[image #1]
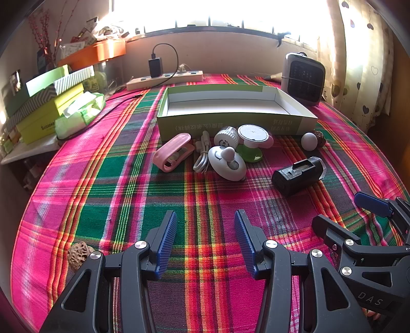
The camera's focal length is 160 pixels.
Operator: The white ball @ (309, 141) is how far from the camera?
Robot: 17.9 cm
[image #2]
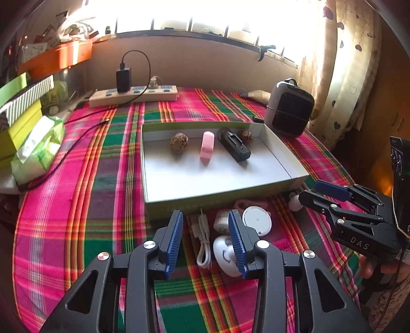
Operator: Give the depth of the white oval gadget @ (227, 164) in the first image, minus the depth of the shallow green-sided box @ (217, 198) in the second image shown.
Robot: -2.3 cm
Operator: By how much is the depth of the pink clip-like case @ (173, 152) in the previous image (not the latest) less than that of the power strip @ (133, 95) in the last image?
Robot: 19.2 cm
